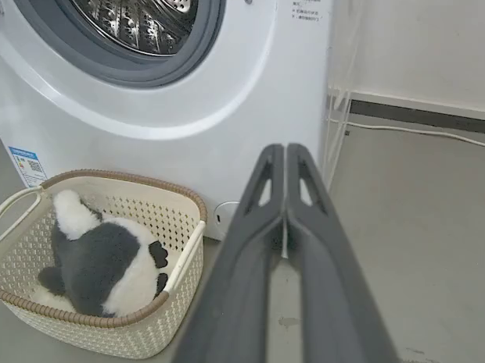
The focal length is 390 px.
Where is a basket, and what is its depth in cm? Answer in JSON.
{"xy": [154, 201], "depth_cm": 64.6}
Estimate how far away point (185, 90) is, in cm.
54.2
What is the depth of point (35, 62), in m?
0.601
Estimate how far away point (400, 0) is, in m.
0.881
